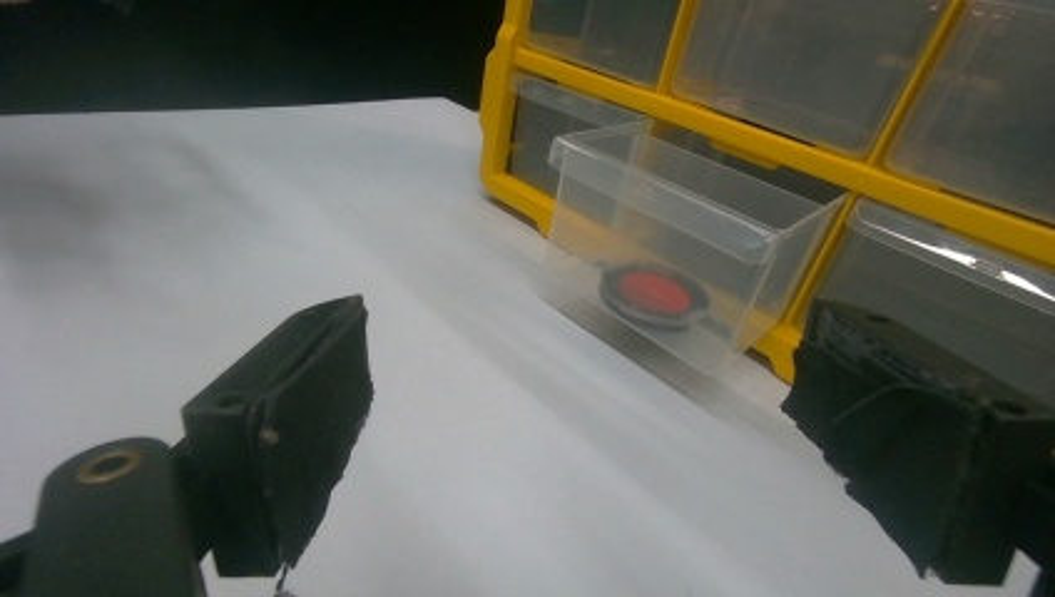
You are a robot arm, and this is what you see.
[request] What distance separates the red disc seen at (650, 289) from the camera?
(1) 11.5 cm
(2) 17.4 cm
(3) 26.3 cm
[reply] (3) 26.3 cm
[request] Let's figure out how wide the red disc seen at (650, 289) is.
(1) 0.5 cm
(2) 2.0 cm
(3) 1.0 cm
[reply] (2) 2.0 cm
